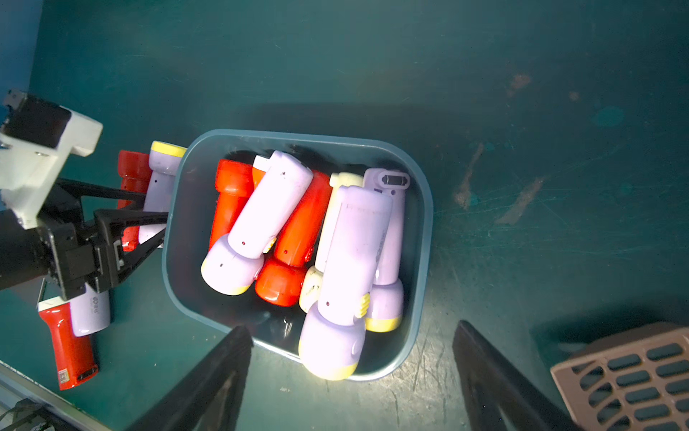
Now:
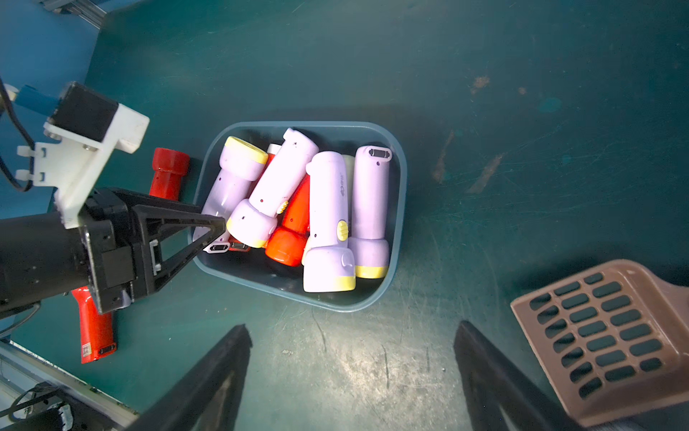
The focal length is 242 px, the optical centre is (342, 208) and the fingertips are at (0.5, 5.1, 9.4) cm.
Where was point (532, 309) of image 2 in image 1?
[575, 373]
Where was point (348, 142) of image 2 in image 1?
[353, 160]
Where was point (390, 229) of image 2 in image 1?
[406, 271]
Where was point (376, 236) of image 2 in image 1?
[389, 281]
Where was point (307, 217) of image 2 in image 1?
[305, 248]
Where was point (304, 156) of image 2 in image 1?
[295, 188]
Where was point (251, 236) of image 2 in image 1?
[232, 285]
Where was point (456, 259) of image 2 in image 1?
[481, 301]
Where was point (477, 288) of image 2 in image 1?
[505, 336]
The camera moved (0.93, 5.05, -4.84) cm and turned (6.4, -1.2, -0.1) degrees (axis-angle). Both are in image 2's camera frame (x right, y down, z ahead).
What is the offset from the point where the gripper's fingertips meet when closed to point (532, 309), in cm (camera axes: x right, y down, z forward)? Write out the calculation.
Same point in image 1: (575, 373)
Lens distortion: small
With the camera's turn undone = (575, 373) rotated by (-6.4, 1.2, 0.1) degrees = (607, 421)
Disparity in y = 421 - 309 = 112 px
Pixels from centre = 421 - 208 = 213 px
Depth = (focal length * move down - pixels from centre * move ahead) / disparity = (242 * 5.05 - 213 * (-4.84)) / 112 = (1222.1 - (-1030.92)) / 112 = 2253.02 / 112 = 20.1 cm
Right of the camera: about 15.8 cm
Down from the camera: about 7.8 cm
From the fingertips = (right, down, depth) - fingertips = (15.8, 7.8, 20.1) - (0.5, 5.1, 9.4) = (15.3, 2.7, 10.7) cm
Is that point where the fingertips would close? no
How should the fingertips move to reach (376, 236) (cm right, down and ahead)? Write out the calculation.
Same point in image 1: (389, 281)
Lens distortion: small
With the camera's turn undone = (389, 281) rotated by (-6.4, 1.2, 0.1) degrees = (396, 312)
Disparity in y = 312 - 236 = 76 px
Pixels from centre = 312 - 208 = 104 px
Depth = (focal length * move down - pixels from centre * move ahead) / disparity = (242 * 5.05 - 104 * (-4.84)) / 76 = (1222.1 - (-503.36)) / 76 = 1725.46 / 76 = 22.7 cm
Right of the camera = (x - centre x) * depth / focal length = (376 - 342) * 22.7 / 242 = 3.2 cm
Down from the camera = (y - centre y) * depth / focal length = (236 - 208) * 22.7 / 242 = 2.6 cm
From the fingertips = (right, down, depth) - fingertips = (3.2, 2.6, 22.7) - (0.5, 5.1, 9.4) = (2.7, -2.5, 13.3) cm
Is that point where the fingertips would close? no
